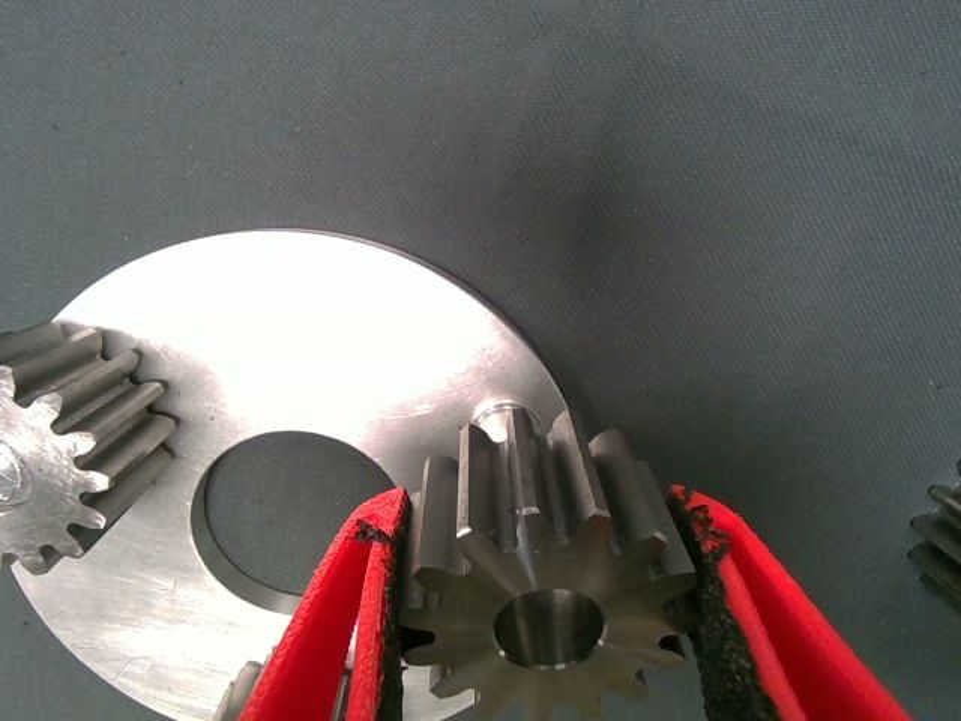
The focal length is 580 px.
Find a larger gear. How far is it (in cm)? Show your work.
Pixel: (551, 567)
Opposite edges: (412, 550), (692, 584)
Size in the image = sqrt((692 - 412)^2 + (584 - 550)^2) = 282 px
Actual size ≈ 3.7 cm
Depth = focal length * actual size / size in the image = 580 * 3.7 / 282 = 7.6 cm
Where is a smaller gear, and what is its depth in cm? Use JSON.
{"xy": [81, 434], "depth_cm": 9.9}
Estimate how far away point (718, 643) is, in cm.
7.1
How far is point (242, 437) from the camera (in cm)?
13.0
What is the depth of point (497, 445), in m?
0.092
